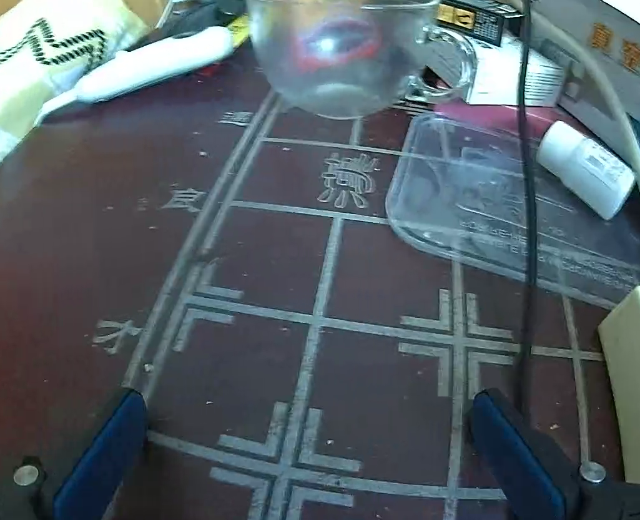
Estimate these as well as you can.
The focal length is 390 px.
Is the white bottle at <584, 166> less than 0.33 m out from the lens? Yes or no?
yes

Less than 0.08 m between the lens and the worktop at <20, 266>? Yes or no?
no

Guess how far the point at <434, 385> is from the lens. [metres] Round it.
The depth is 0.14 m.

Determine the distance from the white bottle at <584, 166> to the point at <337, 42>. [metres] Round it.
Roughly 0.16 m.

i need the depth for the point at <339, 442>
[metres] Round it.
Somewhere near 0.13 m.

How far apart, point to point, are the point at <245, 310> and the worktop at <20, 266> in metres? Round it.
It comes to 0.15 m.

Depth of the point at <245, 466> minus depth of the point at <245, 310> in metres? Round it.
Looks like -0.04 m.

